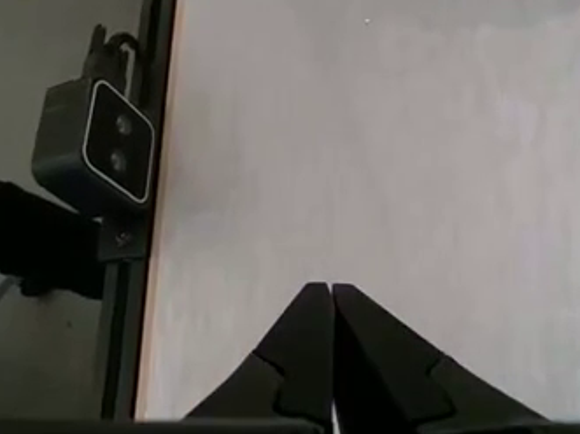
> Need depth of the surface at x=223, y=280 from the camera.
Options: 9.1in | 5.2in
9.1in
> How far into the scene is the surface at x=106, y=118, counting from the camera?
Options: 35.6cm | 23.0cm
23.0cm
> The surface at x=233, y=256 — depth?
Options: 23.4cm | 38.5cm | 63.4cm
23.4cm
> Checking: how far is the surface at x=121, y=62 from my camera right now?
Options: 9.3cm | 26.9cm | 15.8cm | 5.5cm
26.9cm
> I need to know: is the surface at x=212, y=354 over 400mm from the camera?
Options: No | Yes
No
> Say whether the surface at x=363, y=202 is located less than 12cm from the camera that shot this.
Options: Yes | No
No
